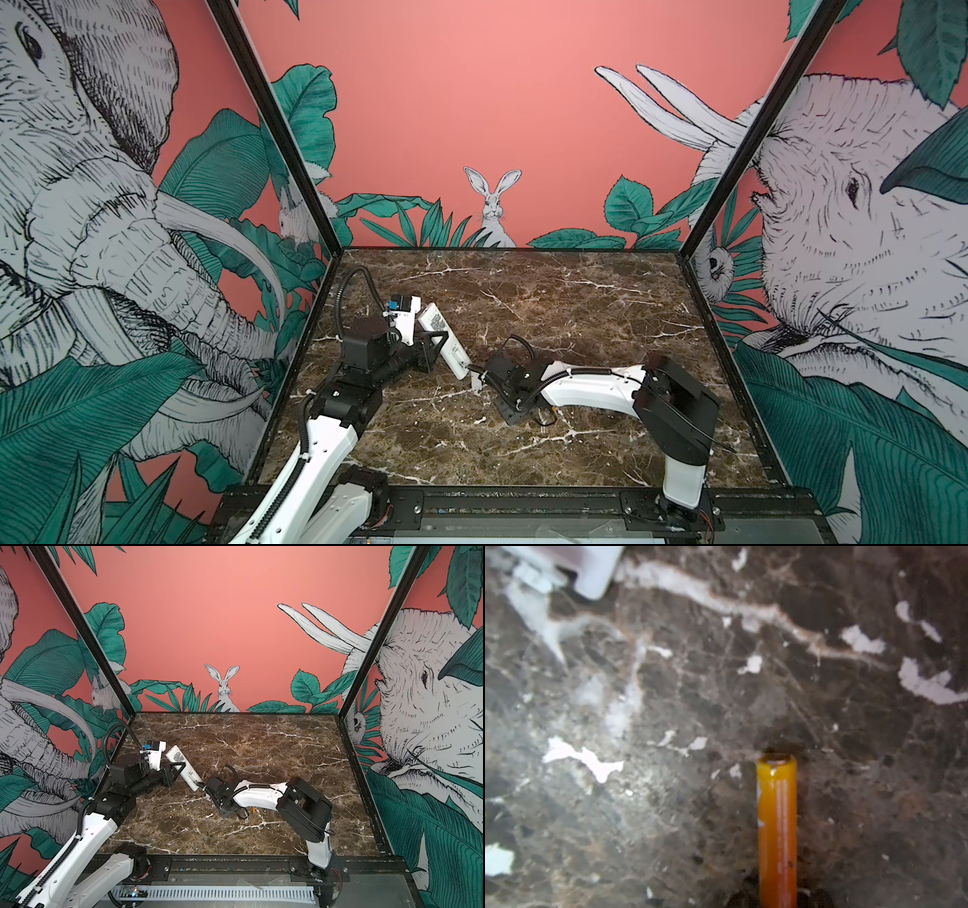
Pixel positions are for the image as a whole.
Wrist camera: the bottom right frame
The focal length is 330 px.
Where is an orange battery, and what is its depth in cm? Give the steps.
Position in the image: (777, 833)
Edges: (758, 841), (796, 840)
Span in pixels = √((796 − 758)² + (841 − 840)²) = 38 px
Real span ≈ 1.0 cm
Distance = focal length × real span / span in pixels = 330 × 1.0 / 38 = 8.7 cm
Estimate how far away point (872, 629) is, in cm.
8.5
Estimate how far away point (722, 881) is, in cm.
9.5
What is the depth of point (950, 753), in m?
0.09
